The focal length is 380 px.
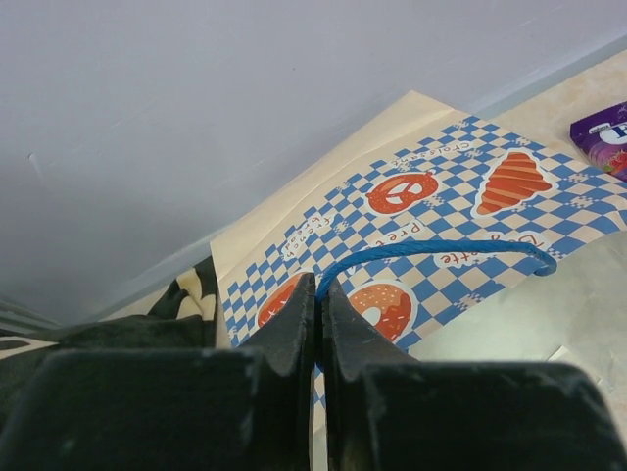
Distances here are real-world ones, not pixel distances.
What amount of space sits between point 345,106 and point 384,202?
231mm

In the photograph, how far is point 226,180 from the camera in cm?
52.4

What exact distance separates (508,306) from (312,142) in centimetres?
31.4

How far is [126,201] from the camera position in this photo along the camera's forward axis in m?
0.498

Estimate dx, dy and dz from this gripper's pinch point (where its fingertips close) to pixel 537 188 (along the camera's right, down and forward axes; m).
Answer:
(0.141, -0.050, 0.098)

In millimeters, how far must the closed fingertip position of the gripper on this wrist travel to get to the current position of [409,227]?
143

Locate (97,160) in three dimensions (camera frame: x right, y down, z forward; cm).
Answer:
(-25.5, -8.7, 43.8)

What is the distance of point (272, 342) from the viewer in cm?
8.4

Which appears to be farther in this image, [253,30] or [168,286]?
[168,286]

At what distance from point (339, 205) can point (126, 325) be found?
0.307m

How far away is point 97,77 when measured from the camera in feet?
1.208

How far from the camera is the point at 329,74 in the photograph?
448 mm

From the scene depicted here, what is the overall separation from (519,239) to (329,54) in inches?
12.21

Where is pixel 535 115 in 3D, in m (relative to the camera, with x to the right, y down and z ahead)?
(0.296, -0.165, 0.517)

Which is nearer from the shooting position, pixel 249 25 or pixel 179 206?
pixel 249 25

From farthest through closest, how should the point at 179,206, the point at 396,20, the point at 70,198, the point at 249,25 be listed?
the point at 179,206
the point at 70,198
the point at 396,20
the point at 249,25

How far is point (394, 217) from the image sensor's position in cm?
28.9

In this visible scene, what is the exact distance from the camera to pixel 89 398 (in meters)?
0.032

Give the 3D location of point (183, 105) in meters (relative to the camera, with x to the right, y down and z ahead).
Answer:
(-0.149, -0.145, 0.422)

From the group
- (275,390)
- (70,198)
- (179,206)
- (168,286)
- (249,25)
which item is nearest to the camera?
(275,390)

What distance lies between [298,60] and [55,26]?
226mm

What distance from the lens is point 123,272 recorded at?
59.7 centimetres

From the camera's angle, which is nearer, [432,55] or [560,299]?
[560,299]

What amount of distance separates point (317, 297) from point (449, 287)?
0.406ft

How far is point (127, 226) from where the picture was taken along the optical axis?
0.531m

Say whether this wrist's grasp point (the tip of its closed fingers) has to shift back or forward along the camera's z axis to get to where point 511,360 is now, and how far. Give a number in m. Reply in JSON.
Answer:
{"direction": "back", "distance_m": 0.115}

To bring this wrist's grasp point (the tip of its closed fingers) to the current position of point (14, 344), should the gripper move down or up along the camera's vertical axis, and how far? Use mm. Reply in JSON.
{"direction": "down", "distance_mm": 96}
